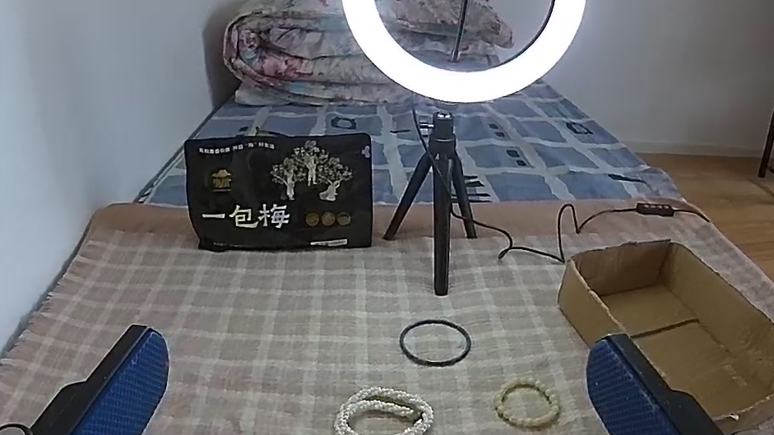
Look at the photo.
Toward the cardboard box at column 706, row 340: must the black bag at column 268, row 192 shift left or right in the frame?
right
The gripper's maximum opening is 6.2 cm. Is the black bag at column 268, row 192 narrow enough to go between the fingers? Reply YES or NO.
NO
From the cardboard box at column 706, row 340, is the black bag at column 268, row 192 down or up in the frame?
up
